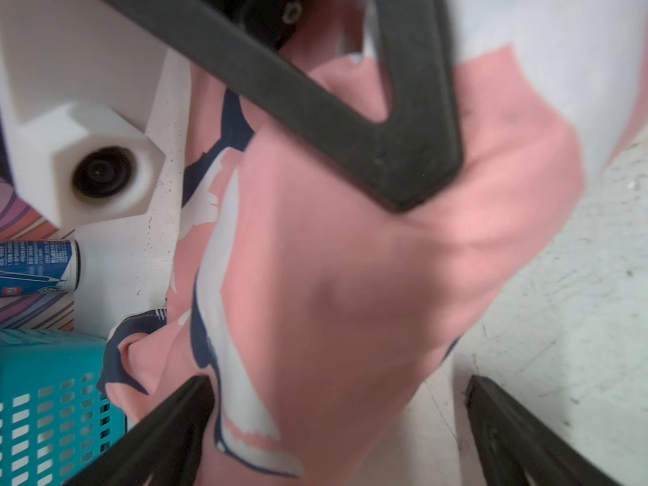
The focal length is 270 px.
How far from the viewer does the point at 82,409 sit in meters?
0.252

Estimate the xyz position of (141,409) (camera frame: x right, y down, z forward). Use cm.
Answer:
(-12.0, 10.3, 18.7)

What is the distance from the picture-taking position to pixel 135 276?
27.9cm

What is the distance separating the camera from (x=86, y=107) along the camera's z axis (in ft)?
0.299

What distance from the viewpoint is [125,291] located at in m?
0.293

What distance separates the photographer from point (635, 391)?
7.8 cm

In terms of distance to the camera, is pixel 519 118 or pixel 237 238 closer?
pixel 519 118

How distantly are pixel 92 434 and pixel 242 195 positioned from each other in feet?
1.045

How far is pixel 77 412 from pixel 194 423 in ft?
0.819

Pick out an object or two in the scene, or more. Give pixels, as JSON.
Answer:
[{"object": "shorts", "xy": [327, 293]}]

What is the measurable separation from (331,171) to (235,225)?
2.8 centimetres

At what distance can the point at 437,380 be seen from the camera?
111 mm

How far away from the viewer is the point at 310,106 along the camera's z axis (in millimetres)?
54

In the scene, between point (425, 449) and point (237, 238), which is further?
point (425, 449)

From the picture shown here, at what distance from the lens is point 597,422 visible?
0.083 metres

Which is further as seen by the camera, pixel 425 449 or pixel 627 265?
pixel 425 449

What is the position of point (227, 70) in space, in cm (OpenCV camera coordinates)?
(-2.0, -3.3, 5.7)

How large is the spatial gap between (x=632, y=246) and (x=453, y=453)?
9.3 cm
